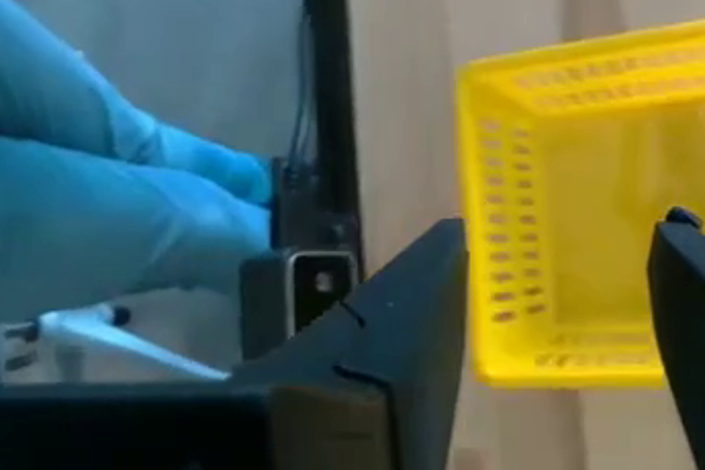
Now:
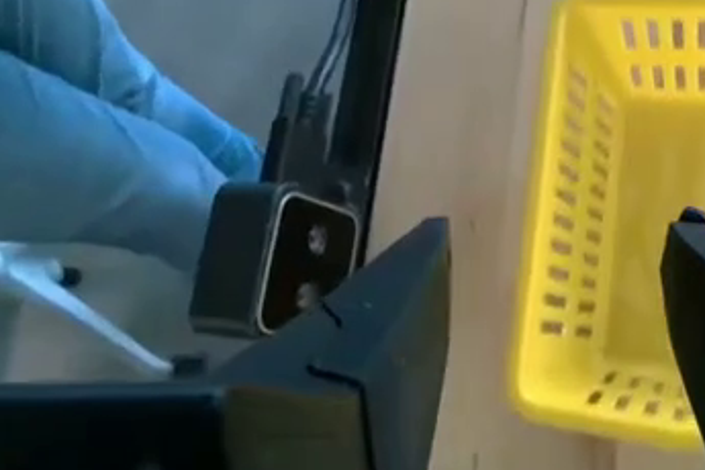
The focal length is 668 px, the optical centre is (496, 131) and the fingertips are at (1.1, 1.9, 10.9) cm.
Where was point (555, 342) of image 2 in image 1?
[510, 325]
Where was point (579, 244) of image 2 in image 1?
[516, 247]
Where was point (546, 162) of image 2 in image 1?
[473, 193]
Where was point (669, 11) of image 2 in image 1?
[547, 65]
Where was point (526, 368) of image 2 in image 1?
[486, 349]
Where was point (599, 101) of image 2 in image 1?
[512, 131]
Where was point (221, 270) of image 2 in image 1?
[261, 321]
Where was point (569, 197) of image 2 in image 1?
[498, 217]
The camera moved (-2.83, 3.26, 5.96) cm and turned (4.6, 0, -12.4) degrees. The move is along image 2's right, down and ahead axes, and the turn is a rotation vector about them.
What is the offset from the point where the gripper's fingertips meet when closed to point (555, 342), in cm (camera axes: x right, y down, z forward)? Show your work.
In image 1: (510, 325)
Lens distortion: small
Without the rotation = (510, 325) rotated by (-4.6, 0, 12.4) degrees = (461, 383)
Disparity in x = 461 − 555 = -94 px
Pixels from centre = 461 − 496 = -35 px
Depth = (focal length × move right − pixels from centre × move ahead) / disparity = (668 × (-2.83) − (-35) × 5.96) / (-94) = (-1890.44 − (-208.6)) / (-94) = -1681.84 / (-94) = 17.9 cm
Right of the camera = (x − centre x) × depth / focal length = (555 − 496) × 17.9 / 668 = 1.6 cm
Down from the camera = (y − centre y) × depth / focal length = (342 − 131) × 17.9 / 668 = 5.7 cm
From the fingertips = (right, down, depth) − fingertips = (1.6, 5.7, 17.9) − (1.1, 1.9, 10.9) = (0.5, 3.8, 7.0) cm
Would closing now pinch that exact spot? no
